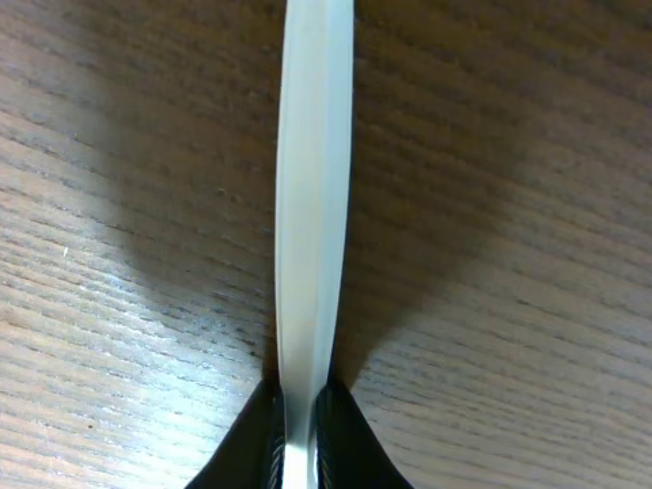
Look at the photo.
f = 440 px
Question: Is pixel (136, 184) nearer to the point the photo was taken from than pixel (457, 345)? Yes or no?
Answer: Yes

Question: what is distance between pixel (241, 341) and pixel (457, 345)
I need it in cm. Leave out the unit.
Answer: 4.3

Question: How far off is pixel (241, 341) from whoever took this picture in cm? Leave out the unit.
Answer: 8.7

Question: What's the depth to pixel (6, 192) in cm? Leave out the unit.
Answer: 6.8

Question: the camera and pixel (83, 348) more than 4 centimeters apart? Yes or no?
Answer: Yes

